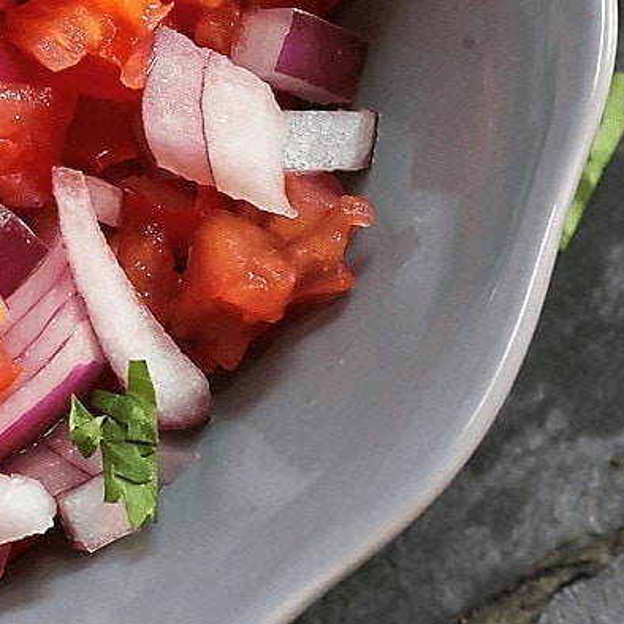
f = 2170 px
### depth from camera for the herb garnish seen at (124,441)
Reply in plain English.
About 22.1 centimetres.

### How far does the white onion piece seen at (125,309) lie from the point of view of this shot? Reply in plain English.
Roughly 22.3 centimetres from the viewpoint.

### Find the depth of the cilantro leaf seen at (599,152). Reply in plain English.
Approximately 28.7 centimetres.

